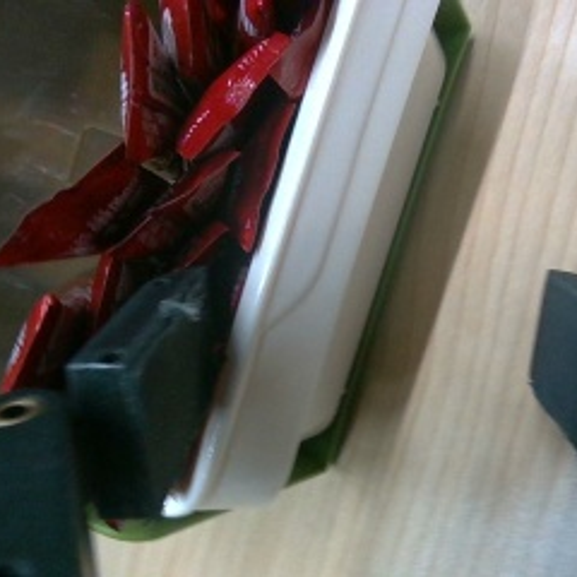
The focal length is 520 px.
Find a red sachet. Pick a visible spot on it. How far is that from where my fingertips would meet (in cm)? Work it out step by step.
Where the fingertips would meet: at (371, 323), depth: about 11.4 cm
Red sachet: at (92, 212), depth: about 8.6 cm
Ahead = object depth - fingertip depth = 8.6 - 11.4 = -2.8 cm
Right of the fingertips: about -4.8 cm
Down from the fingertips: about -2.0 cm
Total distance = sqrt(ahead^2 + right^2 + down^2) = sqrt((-2.8)^2 + (-4.8)^2 + (-2.0)^2) = 5.9 cm
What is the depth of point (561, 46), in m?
0.129
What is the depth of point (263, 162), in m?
0.096
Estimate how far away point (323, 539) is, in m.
0.164
